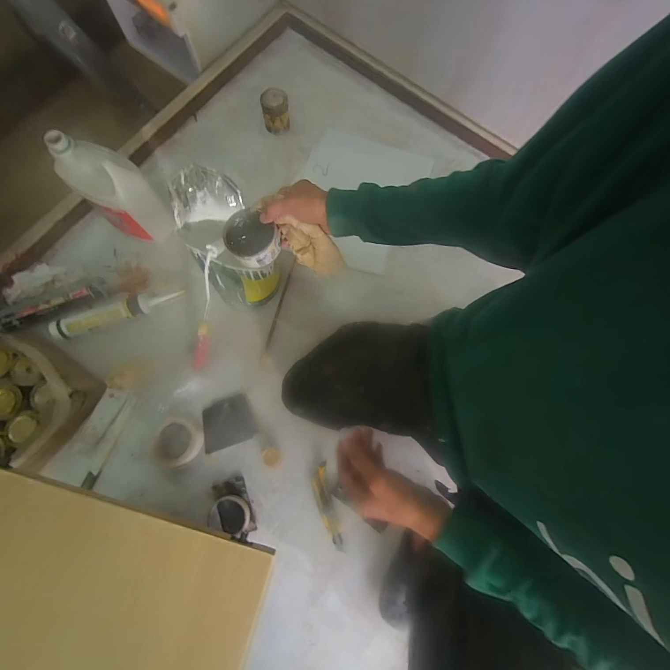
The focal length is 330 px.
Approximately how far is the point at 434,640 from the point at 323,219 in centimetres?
55.5

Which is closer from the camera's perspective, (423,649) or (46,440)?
(423,649)

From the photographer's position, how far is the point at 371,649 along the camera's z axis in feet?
2.20

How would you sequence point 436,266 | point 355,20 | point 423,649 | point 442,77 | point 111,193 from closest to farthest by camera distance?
point 423,649 → point 111,193 → point 436,266 → point 355,20 → point 442,77

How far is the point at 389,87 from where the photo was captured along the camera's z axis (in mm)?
1005

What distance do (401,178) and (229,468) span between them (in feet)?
2.84

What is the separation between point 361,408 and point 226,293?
440 millimetres

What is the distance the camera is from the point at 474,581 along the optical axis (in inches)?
13.50

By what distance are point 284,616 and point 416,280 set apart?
0.79 metres

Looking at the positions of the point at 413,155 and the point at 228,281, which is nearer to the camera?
the point at 228,281

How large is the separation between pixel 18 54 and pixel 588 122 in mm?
1808

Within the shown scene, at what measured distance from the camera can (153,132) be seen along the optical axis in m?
0.88

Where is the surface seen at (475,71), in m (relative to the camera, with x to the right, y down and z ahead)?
(0.409, -0.769, 0.972)

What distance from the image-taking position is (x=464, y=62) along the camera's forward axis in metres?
0.95

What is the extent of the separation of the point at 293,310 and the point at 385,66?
2.494ft

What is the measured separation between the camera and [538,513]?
26.1 centimetres

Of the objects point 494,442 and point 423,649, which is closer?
point 494,442

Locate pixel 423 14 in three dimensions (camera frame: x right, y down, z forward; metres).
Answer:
(0.230, -0.831, 0.863)

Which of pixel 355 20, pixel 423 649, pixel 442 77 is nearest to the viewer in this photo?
pixel 423 649

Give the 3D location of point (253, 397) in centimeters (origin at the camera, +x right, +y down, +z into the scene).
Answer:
(-19.4, 14.9, 78.6)

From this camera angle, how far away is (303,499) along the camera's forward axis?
2.414 ft

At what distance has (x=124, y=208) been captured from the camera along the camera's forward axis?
70.3cm

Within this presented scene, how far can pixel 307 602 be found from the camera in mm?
691
